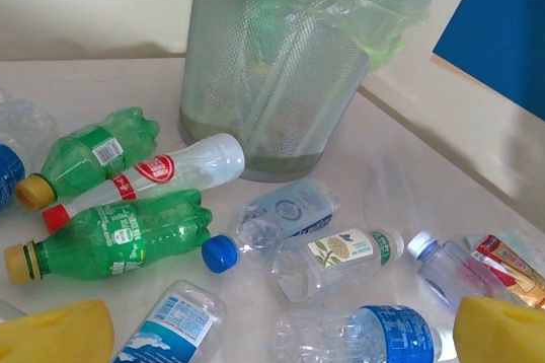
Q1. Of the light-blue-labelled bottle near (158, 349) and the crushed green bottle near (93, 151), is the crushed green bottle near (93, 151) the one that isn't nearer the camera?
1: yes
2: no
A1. 1

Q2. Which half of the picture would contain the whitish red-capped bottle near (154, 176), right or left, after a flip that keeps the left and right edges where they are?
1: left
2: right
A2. 1

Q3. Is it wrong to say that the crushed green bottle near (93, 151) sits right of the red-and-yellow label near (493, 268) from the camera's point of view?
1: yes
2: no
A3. 1

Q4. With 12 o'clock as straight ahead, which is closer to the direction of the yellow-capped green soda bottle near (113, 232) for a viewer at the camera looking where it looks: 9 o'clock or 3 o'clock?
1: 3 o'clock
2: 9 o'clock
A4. 2

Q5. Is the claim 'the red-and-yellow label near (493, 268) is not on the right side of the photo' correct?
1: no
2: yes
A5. 1

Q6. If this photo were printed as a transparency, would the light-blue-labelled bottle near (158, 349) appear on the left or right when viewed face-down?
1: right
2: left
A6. 1

